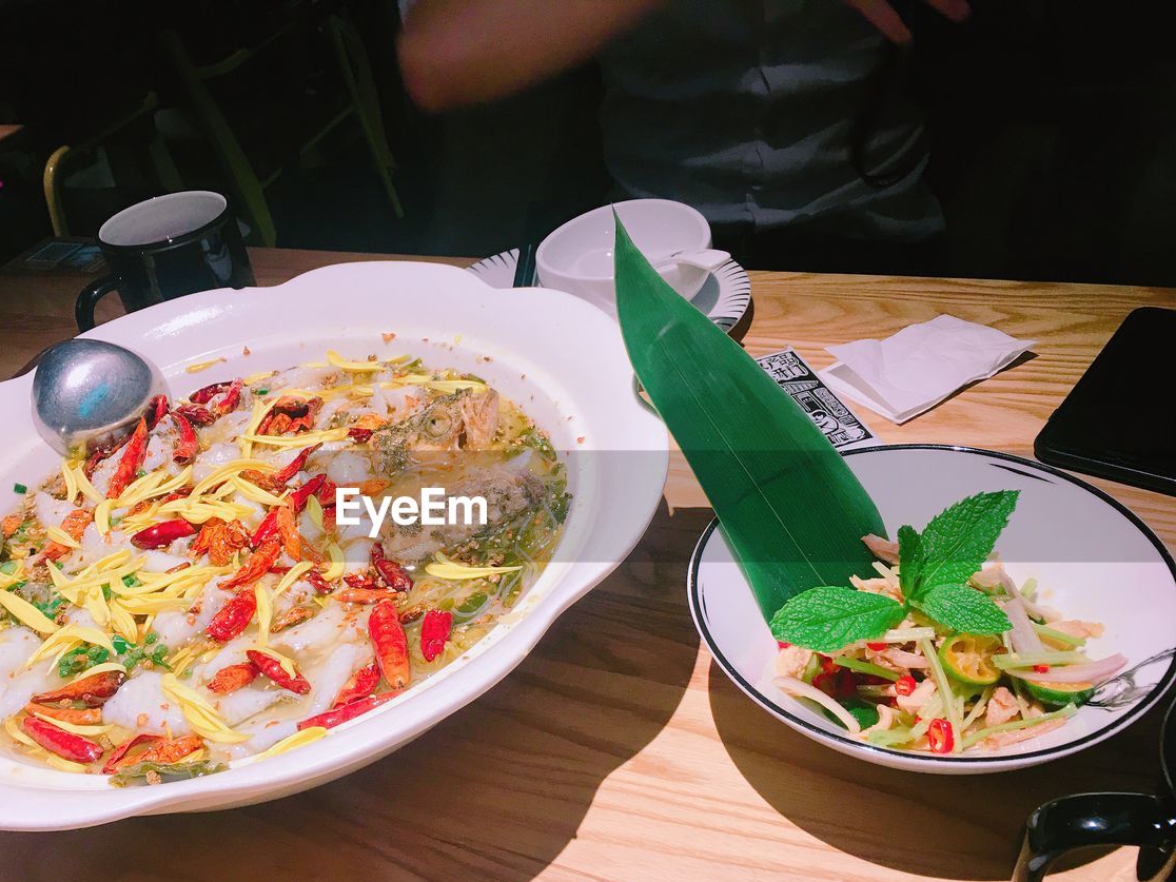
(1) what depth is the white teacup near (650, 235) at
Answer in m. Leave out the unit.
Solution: 0.703
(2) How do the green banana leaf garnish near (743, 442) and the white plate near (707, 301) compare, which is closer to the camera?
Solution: green banana leaf garnish
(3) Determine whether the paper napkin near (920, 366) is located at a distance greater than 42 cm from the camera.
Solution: yes
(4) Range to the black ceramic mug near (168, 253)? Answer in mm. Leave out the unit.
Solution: 655
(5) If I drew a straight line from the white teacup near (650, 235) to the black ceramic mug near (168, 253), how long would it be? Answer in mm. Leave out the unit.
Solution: 299
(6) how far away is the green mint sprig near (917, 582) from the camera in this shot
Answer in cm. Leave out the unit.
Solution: 42.2
